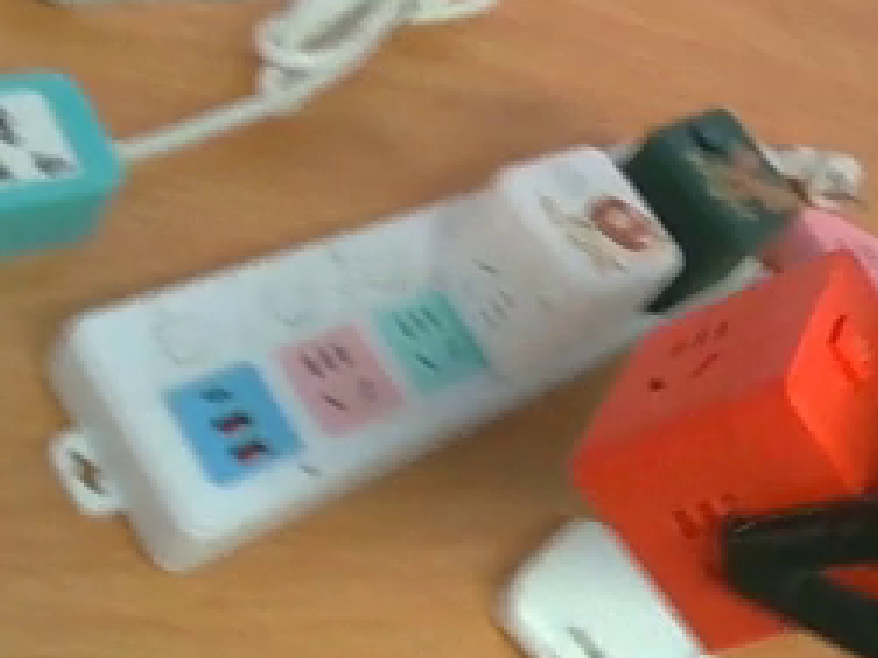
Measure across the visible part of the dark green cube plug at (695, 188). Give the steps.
Actual size: about 5.9 cm
Edges: (664, 126), (733, 264)
Apparent size = sqrt((733 - 664)^2 + (264 - 126)^2) = 154 px
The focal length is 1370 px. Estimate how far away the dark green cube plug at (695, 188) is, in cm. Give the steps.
Distance from the camera = focal length * actual size / apparent size = 1370 * 5.9 / 154 = 52.5 cm
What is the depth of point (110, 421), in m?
0.40
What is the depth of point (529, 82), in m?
0.64
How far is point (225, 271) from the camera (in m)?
0.48
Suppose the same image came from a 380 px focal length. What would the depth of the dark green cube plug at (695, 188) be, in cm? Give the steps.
Distance from the camera = focal length * actual size / apparent size = 380 * 5.9 / 154 = 14.6 cm
